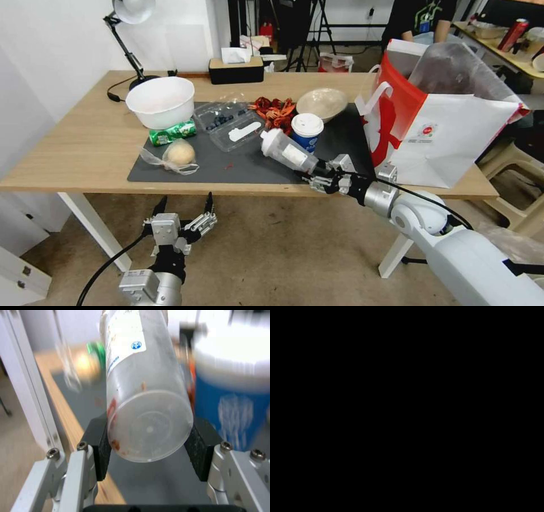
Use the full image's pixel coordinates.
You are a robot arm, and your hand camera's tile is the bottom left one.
Question: Distance of the cup seen at (145, 394) from camera < 10 centimetres? Return a boolean.
Answer: true

Question: How much farther off is the spot at (105, 490) than the spot at (207, 361)? A rough figure will do.
Answer: around 5 centimetres

Question: So how far away from us is the spot at (55, 388) in this picture? A rough figure will do.
Answer: around 40 centimetres

Question: How long would a straight line from the cup seen at (145, 394) to the spot at (197, 398) be? A rough figure will do.
Answer: around 10 centimetres

